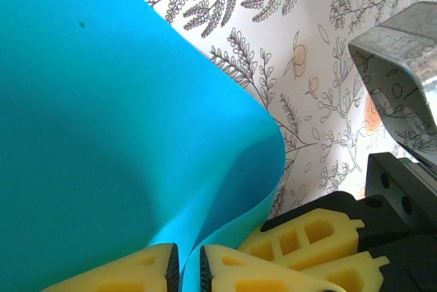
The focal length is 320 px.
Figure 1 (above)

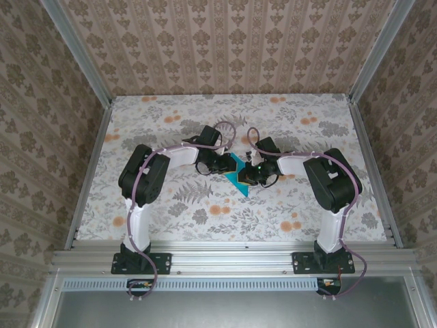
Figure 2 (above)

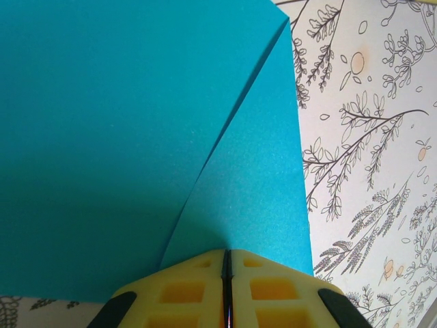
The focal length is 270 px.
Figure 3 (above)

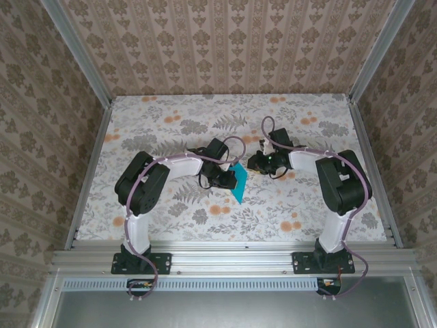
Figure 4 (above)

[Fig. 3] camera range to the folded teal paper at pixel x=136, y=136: 0.07 meters.
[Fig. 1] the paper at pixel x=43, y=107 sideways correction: Left 0.03 meters.
